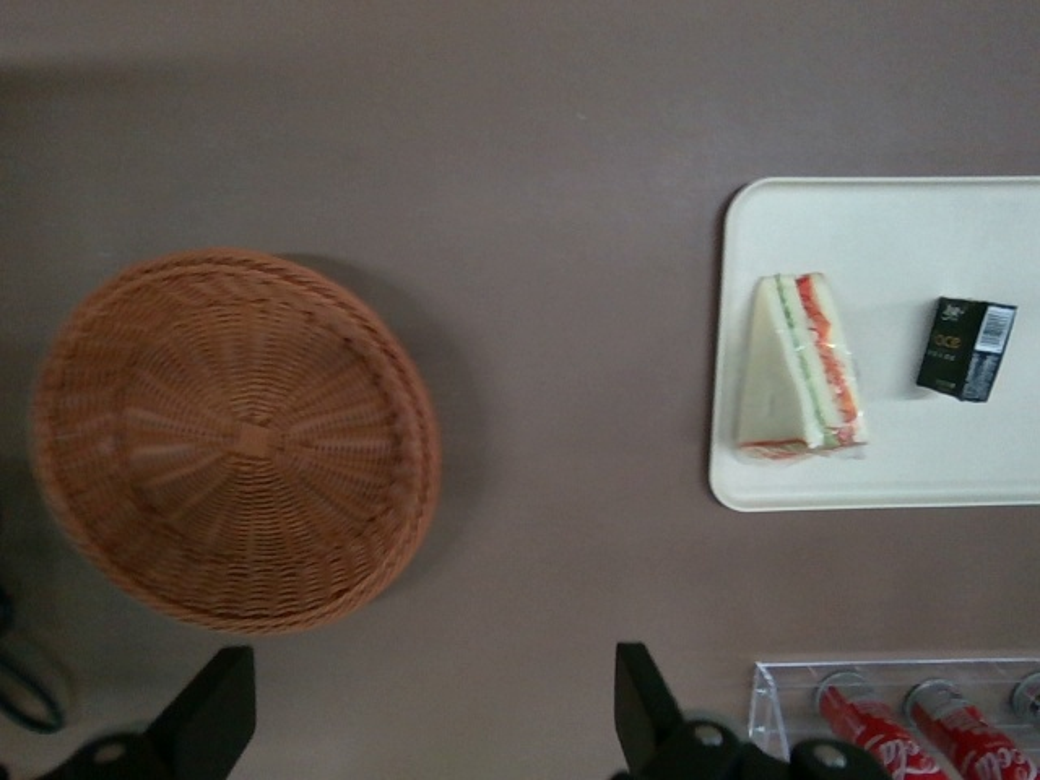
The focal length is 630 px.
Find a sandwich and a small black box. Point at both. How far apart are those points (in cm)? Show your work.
Sandwich: at (797, 368), depth ≈ 46.0 cm
Small black box: at (967, 346), depth ≈ 45.9 cm
Difference in the image plane ≈ 12.7 cm
Depth difference = 46.0 - 45.9 = 0.1 cm
Total distance = √(difference in the image plane² + depth difference²) = √(12.7² + 0.1²) = 12.7 cm
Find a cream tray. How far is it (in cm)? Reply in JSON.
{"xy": [909, 462], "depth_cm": 53.0}
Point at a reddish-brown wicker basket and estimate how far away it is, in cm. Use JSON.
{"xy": [234, 439], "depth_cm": 50.0}
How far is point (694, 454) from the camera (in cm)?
52.5
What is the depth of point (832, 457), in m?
0.524
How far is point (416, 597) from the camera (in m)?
0.549
